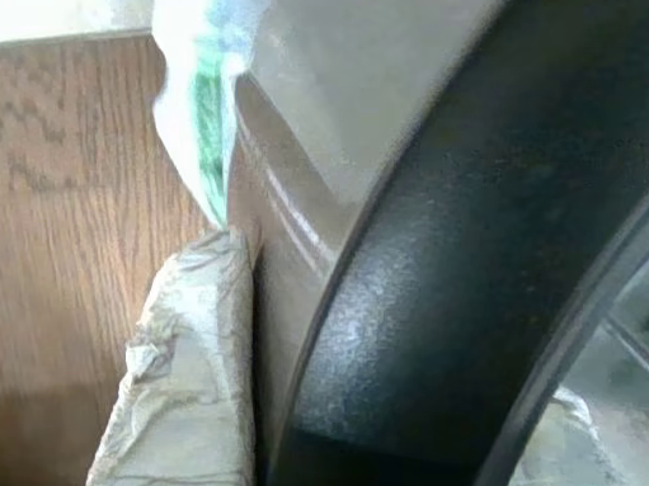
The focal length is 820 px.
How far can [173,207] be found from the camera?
750 millimetres

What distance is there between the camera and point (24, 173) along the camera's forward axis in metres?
0.73

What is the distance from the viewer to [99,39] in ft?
2.36

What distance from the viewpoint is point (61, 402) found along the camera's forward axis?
77.0 centimetres

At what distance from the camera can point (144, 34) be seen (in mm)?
724

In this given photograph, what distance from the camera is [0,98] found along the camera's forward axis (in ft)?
2.35

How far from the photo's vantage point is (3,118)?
0.72 metres

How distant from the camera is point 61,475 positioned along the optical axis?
782mm

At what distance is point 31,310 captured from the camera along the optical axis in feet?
2.46
